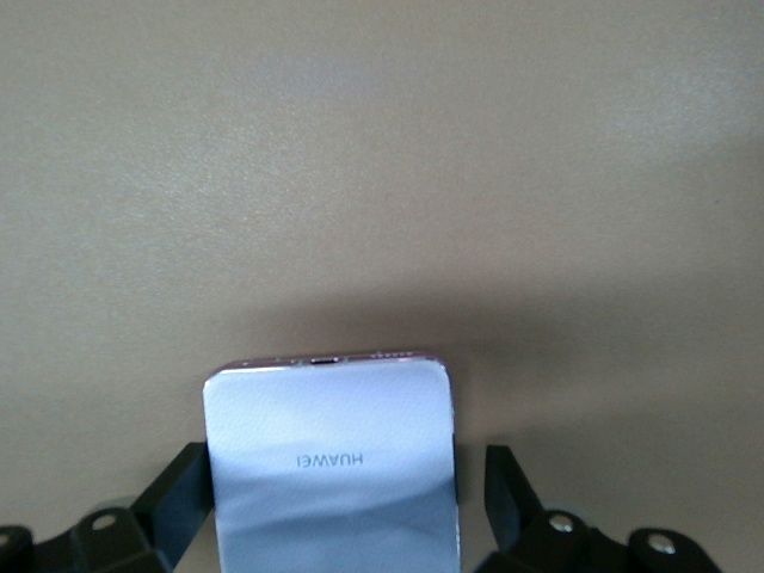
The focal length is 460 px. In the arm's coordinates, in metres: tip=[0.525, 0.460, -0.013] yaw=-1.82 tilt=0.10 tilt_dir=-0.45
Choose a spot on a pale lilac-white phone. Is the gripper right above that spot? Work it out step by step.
Pale lilac-white phone: at (331, 454)
Spot straight below the gripper: (354, 456)
Offset right in the image ≈ -0.005 m
Offset up in the image ≈ 0.012 m
Image right, in the arm's axes = (cos(yaw), sin(yaw)) = (cos(-1.82), sin(-1.82)) = (-0.247, -0.969)
Image up, in the arm's axes = (-sin(yaw), cos(yaw)) = (0.969, -0.247)
Move = offset right * image right + offset up * image up = -0.005 * (-0.247, -0.969) + 0.012 * (0.969, -0.247) = (0.013, 0.002) m
New position = tip + move = (0.525, 0.460) + (0.013, 0.002) = (0.538, 0.462) m
Length of the move = sqrt(0.013^2 + 0.002^2) = 0.013 m
Lined up (within 0.02 m)? 0.013 < 0.02, so yes
